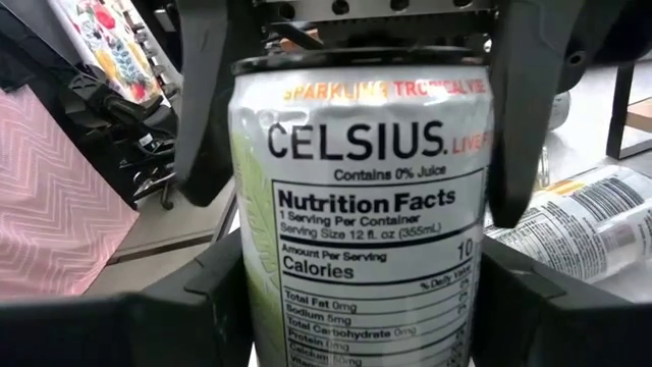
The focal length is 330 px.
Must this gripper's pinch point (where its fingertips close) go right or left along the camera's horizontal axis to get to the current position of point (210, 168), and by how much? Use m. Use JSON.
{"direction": "left", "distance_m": 0.043}

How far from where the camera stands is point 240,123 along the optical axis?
6.4cm

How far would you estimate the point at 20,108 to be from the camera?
1681 mm

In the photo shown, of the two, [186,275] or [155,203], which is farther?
[155,203]

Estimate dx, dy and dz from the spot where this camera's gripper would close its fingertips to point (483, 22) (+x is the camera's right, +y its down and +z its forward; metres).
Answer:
(0.046, -0.075, 0.007)

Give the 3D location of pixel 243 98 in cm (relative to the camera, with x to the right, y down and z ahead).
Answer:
(-1.5, -1.6, 6.4)

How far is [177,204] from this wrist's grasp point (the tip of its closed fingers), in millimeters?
2315

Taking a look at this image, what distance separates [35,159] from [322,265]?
7.322 feet

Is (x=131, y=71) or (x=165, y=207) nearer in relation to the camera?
(x=165, y=207)

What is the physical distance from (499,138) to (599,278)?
0.15 meters

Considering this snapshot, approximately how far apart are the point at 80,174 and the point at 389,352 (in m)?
2.38

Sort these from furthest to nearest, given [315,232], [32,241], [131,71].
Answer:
[131,71], [32,241], [315,232]

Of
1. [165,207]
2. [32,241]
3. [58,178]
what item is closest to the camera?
[32,241]

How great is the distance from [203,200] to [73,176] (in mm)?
2293

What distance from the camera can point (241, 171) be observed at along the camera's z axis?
67mm

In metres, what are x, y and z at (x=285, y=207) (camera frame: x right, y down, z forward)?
(-0.007, 0.004, 0.061)

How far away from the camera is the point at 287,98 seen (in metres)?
0.06

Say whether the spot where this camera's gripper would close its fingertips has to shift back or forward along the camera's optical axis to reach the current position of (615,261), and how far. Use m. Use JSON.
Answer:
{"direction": "forward", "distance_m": 0.056}

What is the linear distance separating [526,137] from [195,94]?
8.5cm

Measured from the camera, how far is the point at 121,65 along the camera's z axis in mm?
2544

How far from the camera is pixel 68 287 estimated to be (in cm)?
167.3

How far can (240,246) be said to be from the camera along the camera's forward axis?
0.08 metres

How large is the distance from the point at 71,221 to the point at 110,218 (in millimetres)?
240

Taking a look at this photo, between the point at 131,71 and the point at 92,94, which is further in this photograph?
the point at 131,71

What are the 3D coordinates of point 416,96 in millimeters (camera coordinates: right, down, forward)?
(15, -14, 55)

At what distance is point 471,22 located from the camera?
11.6cm

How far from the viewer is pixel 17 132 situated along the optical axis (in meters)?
1.65
